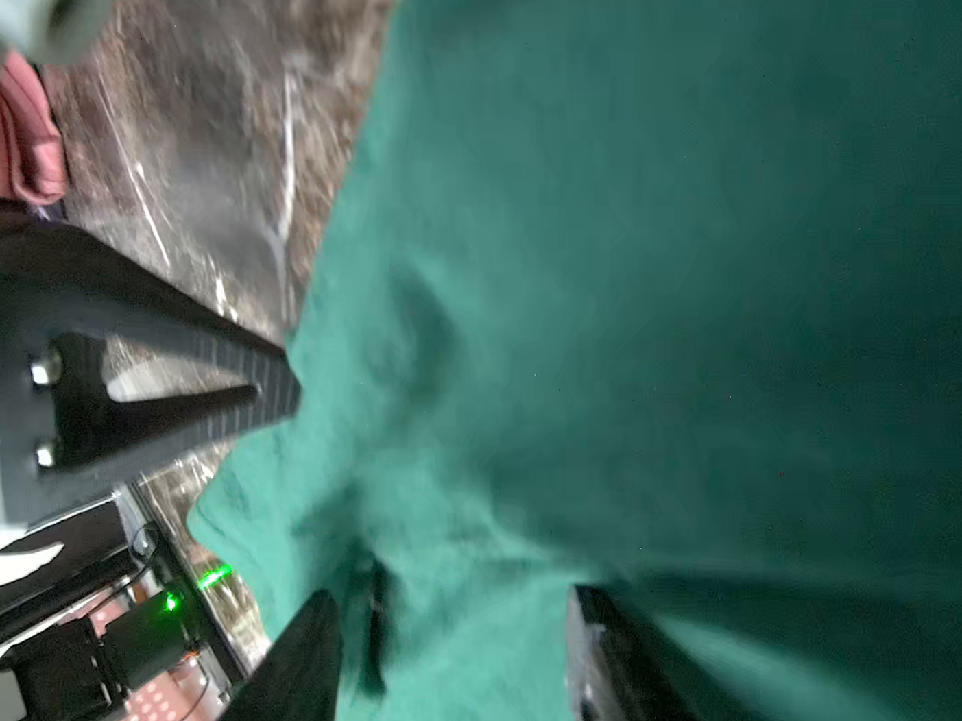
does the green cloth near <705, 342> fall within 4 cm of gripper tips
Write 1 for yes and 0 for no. 0
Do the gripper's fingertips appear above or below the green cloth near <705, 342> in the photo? below
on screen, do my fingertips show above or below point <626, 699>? above
